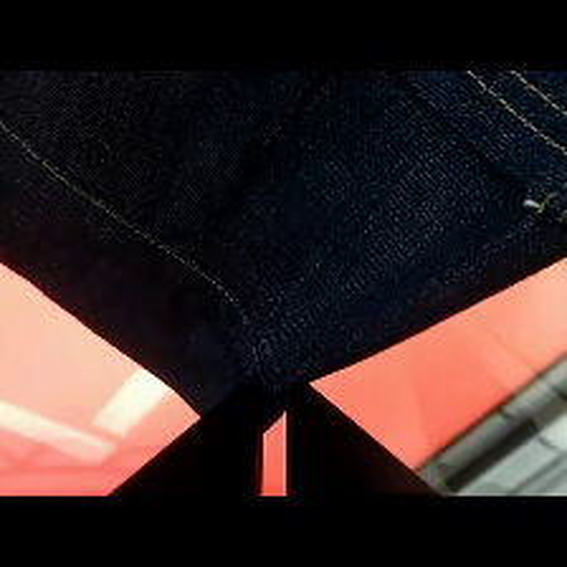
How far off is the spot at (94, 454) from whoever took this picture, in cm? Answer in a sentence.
The estimated depth of the spot at (94, 454) from the camera is 30.8 centimeters.
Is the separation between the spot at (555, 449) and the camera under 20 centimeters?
No
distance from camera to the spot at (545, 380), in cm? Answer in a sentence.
Seen from the camera, the spot at (545, 380) lies at a depth of 31.0 centimeters.
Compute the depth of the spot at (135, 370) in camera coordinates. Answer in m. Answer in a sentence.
The camera sees the spot at (135, 370) at a depth of 0.276 meters.
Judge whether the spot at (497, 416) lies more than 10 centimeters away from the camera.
Yes
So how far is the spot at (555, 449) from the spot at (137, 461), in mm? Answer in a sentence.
The spot at (555, 449) and the spot at (137, 461) sit about 231 millimeters from each other.
